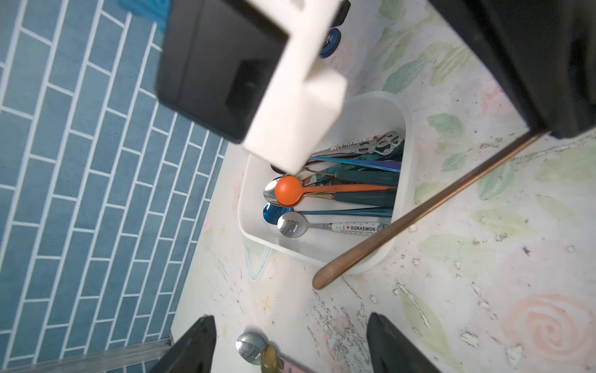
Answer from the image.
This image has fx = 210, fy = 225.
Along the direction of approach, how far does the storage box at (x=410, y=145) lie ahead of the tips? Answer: 4.1 inches
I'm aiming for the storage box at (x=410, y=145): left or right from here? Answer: right
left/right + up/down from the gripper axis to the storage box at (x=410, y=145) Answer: 3.7 inches to the right / 1.9 inches up
